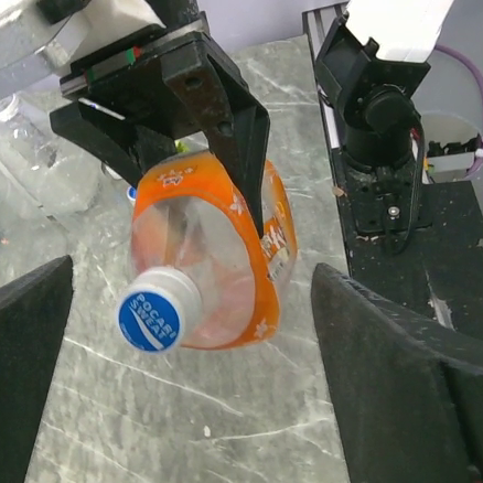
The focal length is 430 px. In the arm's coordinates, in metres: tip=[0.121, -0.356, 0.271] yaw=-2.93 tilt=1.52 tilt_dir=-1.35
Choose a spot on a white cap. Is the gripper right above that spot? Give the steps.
White cap: pixel (160, 309)
Going straight down, the gripper lands at: (285, 424)
Offset right in the picture ≈ -0.016 m
Offset up in the picture ≈ -0.007 m (as if seen from straight overhead; perspective puts the point's pixel above the landing spot)
Picture right, in the arm's axes = (cos(yaw), sin(yaw)) = (cos(-2.93), sin(-2.93)) = (-0.978, -0.210)
Picture up, in the arm's axes = (-sin(yaw), cos(yaw)) = (0.210, -0.978)
Move = offset right × picture right + offset up × picture up = -0.016 × (-0.978, -0.210) + (-0.007) × (0.210, -0.978) = (0.014, 0.010) m
Target = tip + move = (0.121, -0.356) + (0.014, 0.010) = (0.135, -0.346) m
Length of the move = √(0.014² + 0.010²) = 0.017 m
Lined up (within 0.02 m)? 0.017 < 0.02, so yes
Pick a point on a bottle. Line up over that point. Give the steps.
Bottle: pixel (208, 283)
Going straight down, the gripper lands at: (285, 424)
Offset right in the picture ≈ -0.007 m
Offset up in the picture ≈ 0.020 m
Picture right, in the arm's axes = (cos(yaw), sin(yaw)) = (cos(-2.93), sin(-2.93)) = (-0.978, -0.210)
Picture up, in the arm's axes = (-sin(yaw), cos(yaw)) = (0.210, -0.978)
Move = offset right × picture right + offset up × picture up = -0.007 × (-0.978, -0.210) + 0.020 × (0.210, -0.978) = (0.011, -0.018) m
Target = tip + move = (0.121, -0.356) + (0.011, -0.018) = (0.132, -0.374) m
Length of the move = √(0.011² + (-0.018)²) = 0.021 m
Lined up already (within 0.02 m)? 0.021 ≥ 0.02, so no
